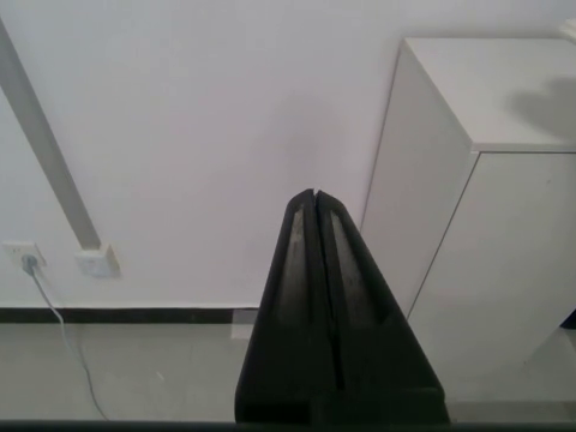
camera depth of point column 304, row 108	599 millimetres.
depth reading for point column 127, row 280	876 millimetres.
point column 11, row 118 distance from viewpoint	594 millimetres.
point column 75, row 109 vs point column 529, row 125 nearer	Point column 529, row 125.
